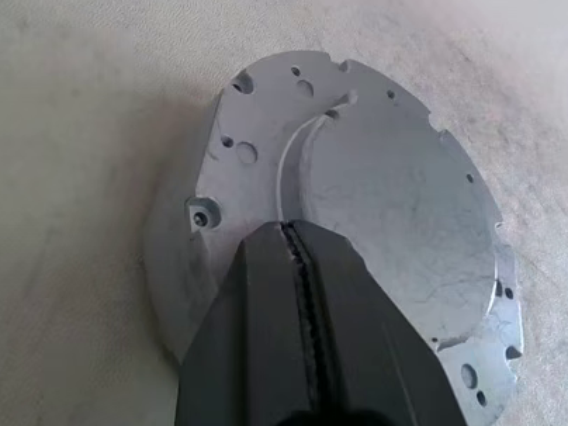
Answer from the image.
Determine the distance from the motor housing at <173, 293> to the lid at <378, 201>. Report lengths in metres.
0.050 m.
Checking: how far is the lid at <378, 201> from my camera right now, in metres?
0.125 m.
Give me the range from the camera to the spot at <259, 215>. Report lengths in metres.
0.106 m.
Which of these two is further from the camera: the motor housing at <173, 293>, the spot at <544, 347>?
The spot at <544, 347>.
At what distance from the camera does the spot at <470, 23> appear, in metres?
0.290 m.
